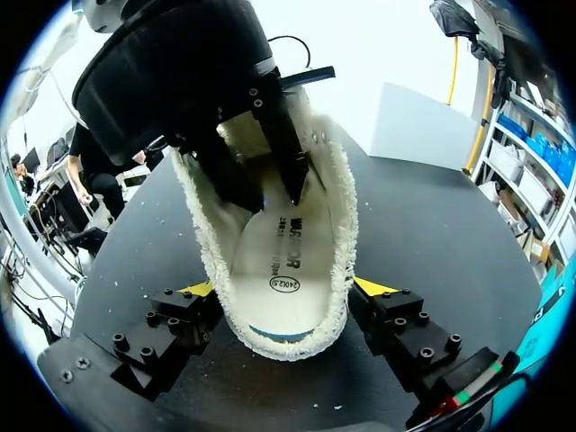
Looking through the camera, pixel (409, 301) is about 6.3 cm away.
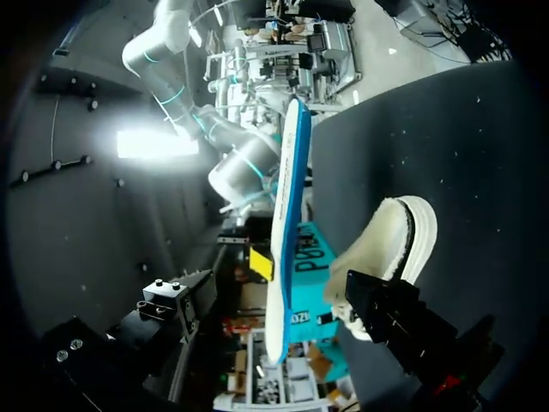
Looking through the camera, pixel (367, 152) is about 29.4 cm away.
